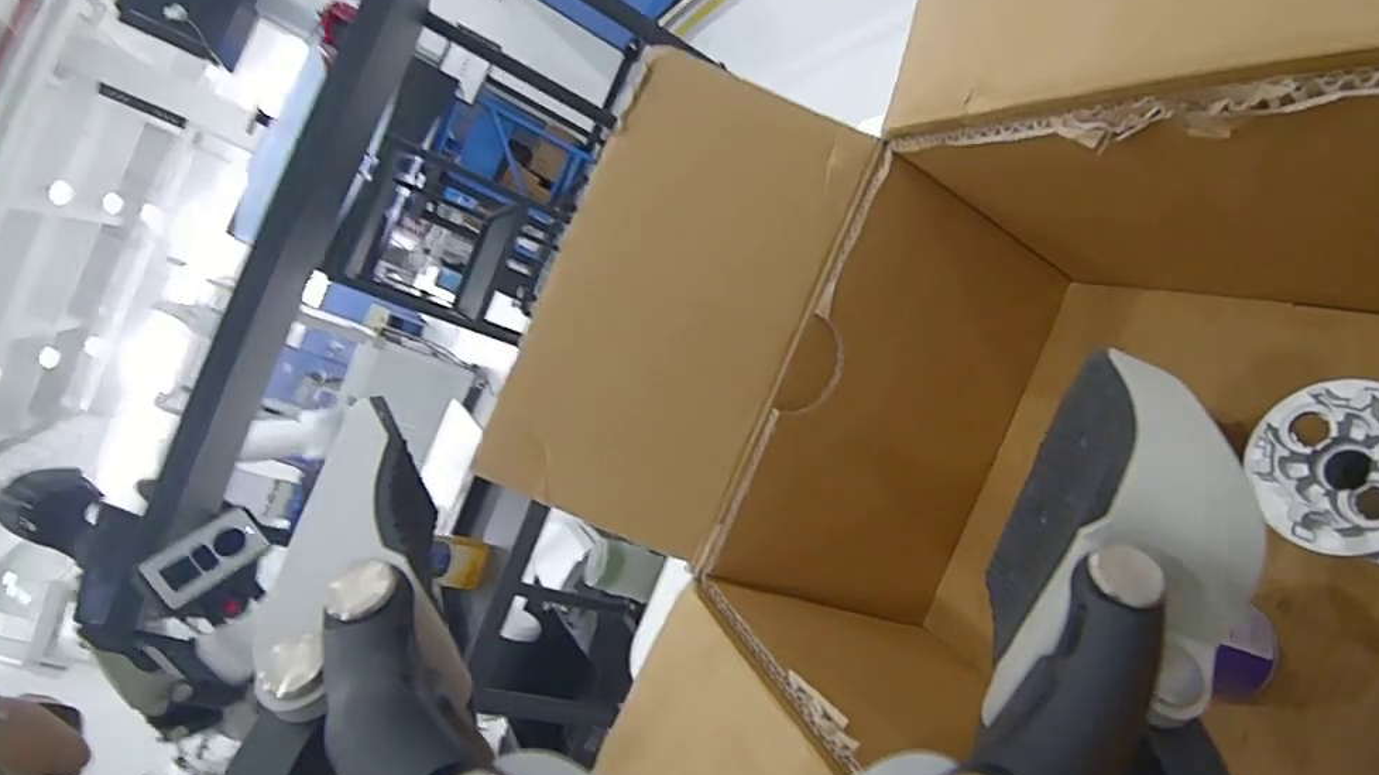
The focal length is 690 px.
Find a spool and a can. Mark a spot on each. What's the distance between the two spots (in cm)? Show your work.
Spool: pixel (1355, 475), depth ≈ 20.7 cm
Can: pixel (1249, 658), depth ≈ 24.4 cm
Difference in the image plane ≈ 7.6 cm
Depth difference = 24.4 - 20.7 = 3.7 cm
Distance = √(difference in the image plane² + depth difference²) = √(7.6² + 3.7²) = 8.5 cm
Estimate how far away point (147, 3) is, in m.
2.675
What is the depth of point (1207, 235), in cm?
26.2
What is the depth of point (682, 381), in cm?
32.5
